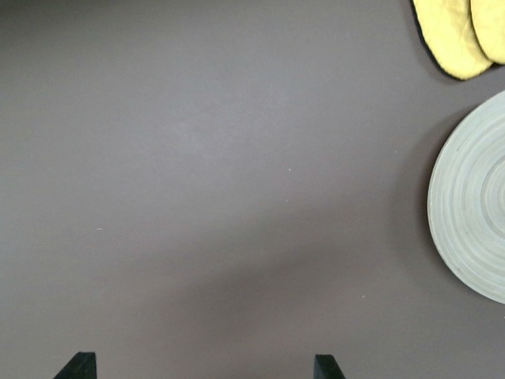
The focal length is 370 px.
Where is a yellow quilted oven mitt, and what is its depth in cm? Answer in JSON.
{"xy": [441, 9], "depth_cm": 46.2}
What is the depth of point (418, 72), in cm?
48.7
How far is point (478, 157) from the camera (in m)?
0.48
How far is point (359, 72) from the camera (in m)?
0.49
